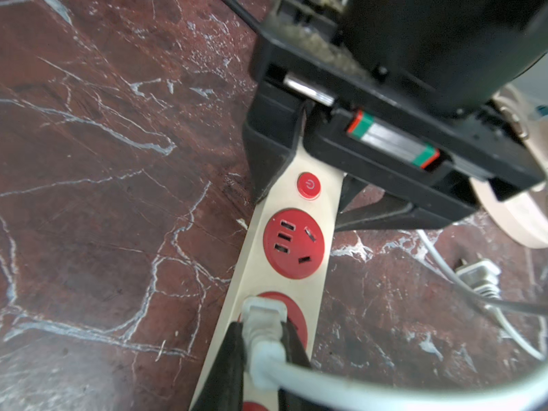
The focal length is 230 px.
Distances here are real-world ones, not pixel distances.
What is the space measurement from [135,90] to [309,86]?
0.134 m

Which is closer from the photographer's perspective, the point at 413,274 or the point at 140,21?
the point at 140,21

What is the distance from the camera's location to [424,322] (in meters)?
0.201

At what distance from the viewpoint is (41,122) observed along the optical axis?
12.0 cm

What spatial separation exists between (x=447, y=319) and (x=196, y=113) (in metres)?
0.263

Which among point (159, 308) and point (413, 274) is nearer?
point (159, 308)

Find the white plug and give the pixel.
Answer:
(262, 313)

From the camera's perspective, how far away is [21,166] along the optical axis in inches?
4.41

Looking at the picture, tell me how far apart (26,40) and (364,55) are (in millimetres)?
189

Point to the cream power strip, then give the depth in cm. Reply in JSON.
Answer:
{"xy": [250, 270], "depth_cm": 11.9}

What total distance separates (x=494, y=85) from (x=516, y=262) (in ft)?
1.016

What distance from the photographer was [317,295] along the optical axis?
12.6 centimetres

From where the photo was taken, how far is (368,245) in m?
0.196

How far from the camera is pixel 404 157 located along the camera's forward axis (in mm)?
79

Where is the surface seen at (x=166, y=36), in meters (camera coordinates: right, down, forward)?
(-0.080, -0.117, 0.165)

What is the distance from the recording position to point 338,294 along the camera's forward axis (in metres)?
0.173

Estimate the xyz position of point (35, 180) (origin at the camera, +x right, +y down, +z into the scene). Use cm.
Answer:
(-12.5, -1.2, 11.3)

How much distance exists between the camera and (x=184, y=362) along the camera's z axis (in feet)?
0.403

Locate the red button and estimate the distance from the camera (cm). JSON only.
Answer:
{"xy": [308, 184], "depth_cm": 14.0}

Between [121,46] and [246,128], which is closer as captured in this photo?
[246,128]
